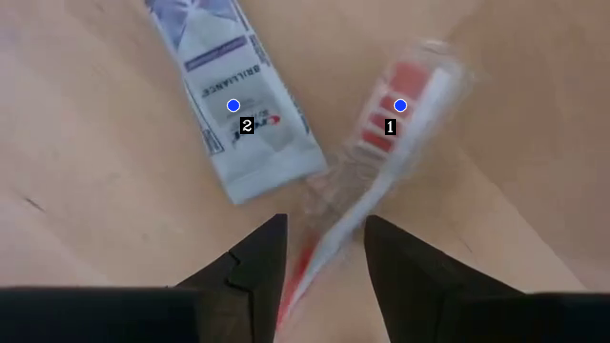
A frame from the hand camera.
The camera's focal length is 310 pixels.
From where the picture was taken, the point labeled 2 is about 3.8 in away.
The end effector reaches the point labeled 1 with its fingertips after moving 0.8 in to the right, 1.7 in up and 0.0 in forward.
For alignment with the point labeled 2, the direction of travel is left.
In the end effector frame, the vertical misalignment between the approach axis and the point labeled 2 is 1.6 in up.
